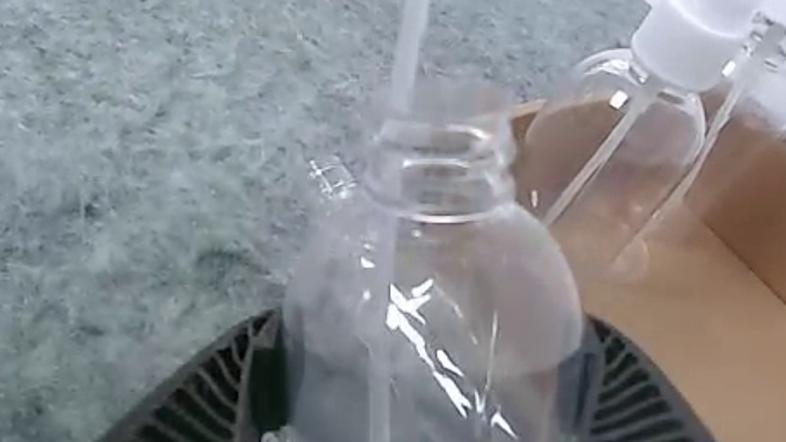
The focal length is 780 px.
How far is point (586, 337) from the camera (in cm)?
12.1
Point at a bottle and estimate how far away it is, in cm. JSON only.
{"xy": [469, 325], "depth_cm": 11.5}
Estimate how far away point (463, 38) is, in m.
0.45
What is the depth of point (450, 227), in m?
0.11
